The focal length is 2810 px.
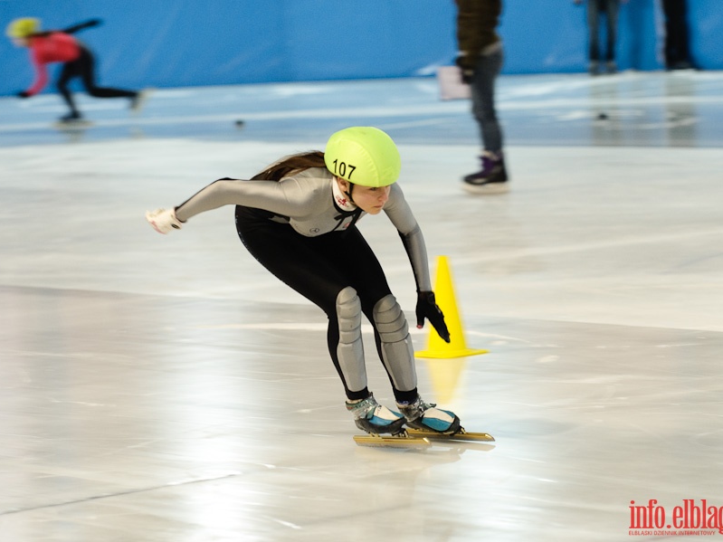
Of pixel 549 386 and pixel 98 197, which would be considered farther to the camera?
pixel 98 197

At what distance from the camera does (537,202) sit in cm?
2278

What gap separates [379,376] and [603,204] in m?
10.5

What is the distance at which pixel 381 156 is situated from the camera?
926 cm

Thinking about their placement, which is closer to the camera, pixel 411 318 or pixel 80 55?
pixel 411 318

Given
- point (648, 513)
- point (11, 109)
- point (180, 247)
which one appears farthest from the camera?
point (11, 109)

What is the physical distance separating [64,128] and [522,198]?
21761 mm

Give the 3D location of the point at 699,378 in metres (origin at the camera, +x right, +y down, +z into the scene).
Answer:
(1.34, 0.43, 11.18)

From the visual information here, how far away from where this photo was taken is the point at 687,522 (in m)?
7.74

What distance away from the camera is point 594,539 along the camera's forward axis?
296 inches

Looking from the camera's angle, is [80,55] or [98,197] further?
[80,55]

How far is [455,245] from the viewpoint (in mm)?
18763

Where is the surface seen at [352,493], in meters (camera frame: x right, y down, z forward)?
(-0.03, 0.68, 8.55)

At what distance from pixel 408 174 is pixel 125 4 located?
36549 mm

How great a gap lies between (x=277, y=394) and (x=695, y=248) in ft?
22.8

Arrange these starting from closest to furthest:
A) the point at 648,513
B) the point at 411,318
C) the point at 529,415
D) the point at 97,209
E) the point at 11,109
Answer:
the point at 648,513 → the point at 529,415 → the point at 411,318 → the point at 97,209 → the point at 11,109

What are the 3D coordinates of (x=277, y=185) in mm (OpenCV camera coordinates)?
(-287, -290, 9564)

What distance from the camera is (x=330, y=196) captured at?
962 cm

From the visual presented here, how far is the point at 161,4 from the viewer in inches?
2487

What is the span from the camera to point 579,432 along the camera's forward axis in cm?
975

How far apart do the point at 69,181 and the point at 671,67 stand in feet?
92.9

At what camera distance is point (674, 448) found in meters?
9.26

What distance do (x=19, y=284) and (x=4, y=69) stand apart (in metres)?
47.1
